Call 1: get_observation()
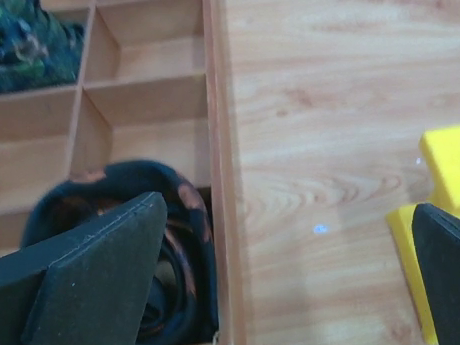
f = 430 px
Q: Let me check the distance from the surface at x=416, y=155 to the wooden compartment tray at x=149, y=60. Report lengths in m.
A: 0.222 m
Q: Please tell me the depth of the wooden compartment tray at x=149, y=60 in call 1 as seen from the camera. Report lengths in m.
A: 0.360 m
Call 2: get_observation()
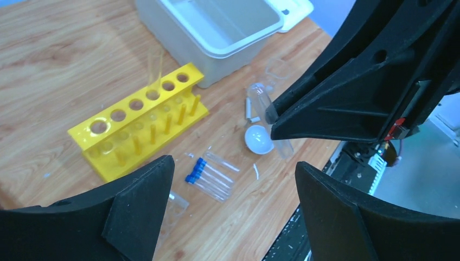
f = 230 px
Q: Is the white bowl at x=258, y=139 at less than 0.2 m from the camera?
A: no
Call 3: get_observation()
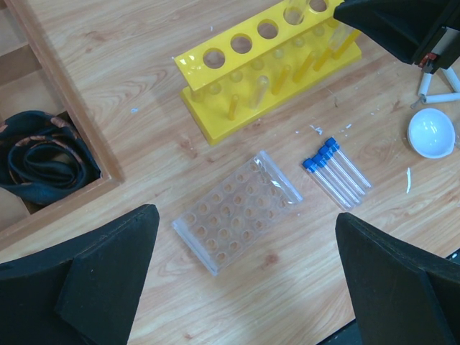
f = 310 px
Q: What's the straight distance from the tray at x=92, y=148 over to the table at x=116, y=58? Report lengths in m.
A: 0.133 m
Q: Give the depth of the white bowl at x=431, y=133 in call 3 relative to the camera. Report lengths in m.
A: 0.388 m
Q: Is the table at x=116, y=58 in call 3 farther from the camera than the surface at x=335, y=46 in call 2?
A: yes
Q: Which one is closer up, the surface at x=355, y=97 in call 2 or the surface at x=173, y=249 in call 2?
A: the surface at x=355, y=97 in call 2
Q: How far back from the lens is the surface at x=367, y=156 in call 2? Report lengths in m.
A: 0.582 m
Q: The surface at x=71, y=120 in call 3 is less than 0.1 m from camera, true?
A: no
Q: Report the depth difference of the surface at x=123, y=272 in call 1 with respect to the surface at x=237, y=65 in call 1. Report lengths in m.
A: -0.226 m
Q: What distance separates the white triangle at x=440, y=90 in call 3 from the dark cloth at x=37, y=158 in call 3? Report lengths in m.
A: 0.505 m
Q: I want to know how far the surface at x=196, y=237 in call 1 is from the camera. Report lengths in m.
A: 0.199 m
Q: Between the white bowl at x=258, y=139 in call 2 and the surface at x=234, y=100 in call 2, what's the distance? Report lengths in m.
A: 0.109 m
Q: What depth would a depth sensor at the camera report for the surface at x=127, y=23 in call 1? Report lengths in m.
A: 0.350 m
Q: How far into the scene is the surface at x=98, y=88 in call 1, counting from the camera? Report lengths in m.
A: 0.291 m
